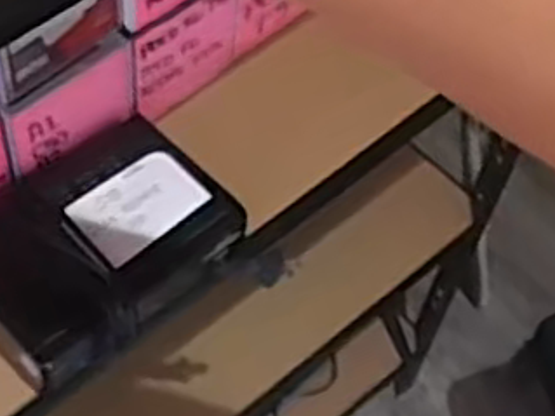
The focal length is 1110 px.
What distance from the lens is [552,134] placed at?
1.085ft

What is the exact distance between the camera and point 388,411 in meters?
1.560

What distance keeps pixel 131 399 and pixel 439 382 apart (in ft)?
2.219

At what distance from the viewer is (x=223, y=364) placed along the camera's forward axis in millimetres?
1059

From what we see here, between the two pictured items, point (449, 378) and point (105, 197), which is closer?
point (105, 197)

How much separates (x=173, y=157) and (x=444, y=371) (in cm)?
97.0

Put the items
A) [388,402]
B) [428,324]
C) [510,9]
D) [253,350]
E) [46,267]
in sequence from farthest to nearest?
1. [388,402]
2. [428,324]
3. [253,350]
4. [46,267]
5. [510,9]

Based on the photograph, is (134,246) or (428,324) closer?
(134,246)

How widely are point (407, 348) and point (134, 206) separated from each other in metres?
0.810

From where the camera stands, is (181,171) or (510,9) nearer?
(510,9)

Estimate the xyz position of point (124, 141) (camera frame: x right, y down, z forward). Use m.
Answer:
(-0.101, -0.044, 0.726)

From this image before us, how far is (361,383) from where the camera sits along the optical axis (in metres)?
1.402

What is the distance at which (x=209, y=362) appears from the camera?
1.060 m

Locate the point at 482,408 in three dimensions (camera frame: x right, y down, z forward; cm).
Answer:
(29.4, 28.7, 160.3)

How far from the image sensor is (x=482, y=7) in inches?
11.92

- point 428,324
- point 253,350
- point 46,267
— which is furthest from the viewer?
point 428,324

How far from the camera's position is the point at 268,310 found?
3.555 ft

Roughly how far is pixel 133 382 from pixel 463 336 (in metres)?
0.701

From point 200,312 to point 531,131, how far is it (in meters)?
0.772

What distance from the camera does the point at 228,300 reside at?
1.083 m

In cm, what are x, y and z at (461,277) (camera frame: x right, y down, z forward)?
(26.3, 10.0, 160.2)

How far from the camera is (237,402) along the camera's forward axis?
1028 mm

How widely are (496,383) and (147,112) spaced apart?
98.0cm
